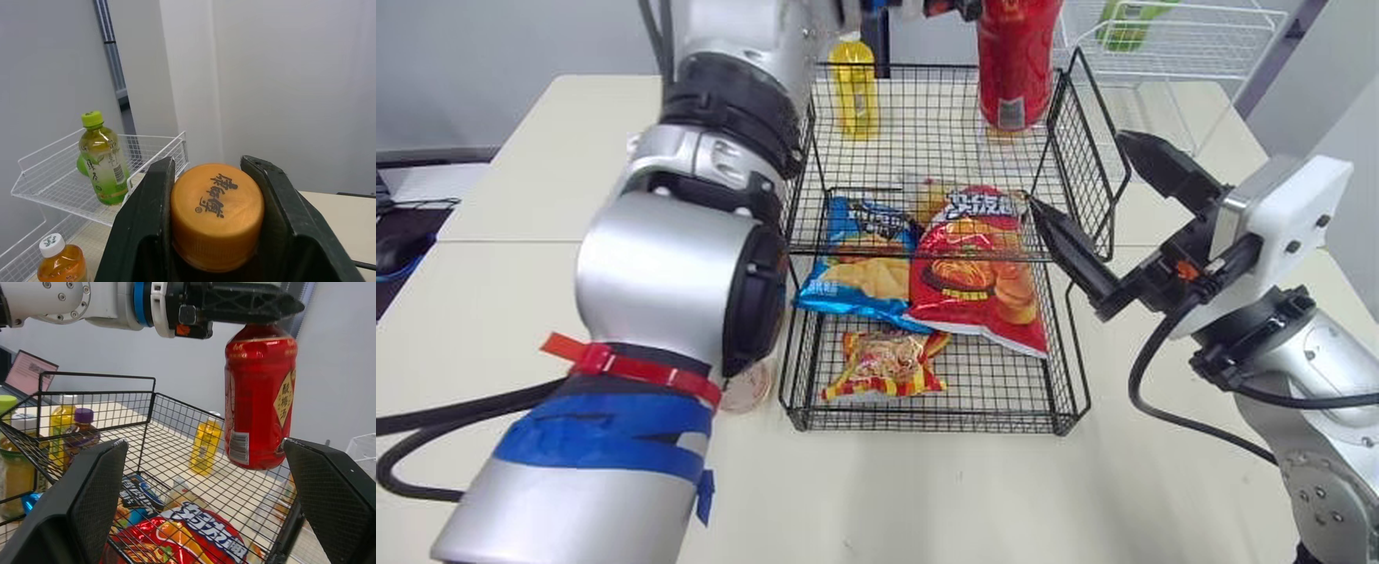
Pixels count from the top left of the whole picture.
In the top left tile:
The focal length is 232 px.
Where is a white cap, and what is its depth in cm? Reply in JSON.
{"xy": [52, 246], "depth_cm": 30.9}
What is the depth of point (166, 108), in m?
0.84
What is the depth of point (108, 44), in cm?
82.3
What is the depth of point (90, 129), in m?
0.34
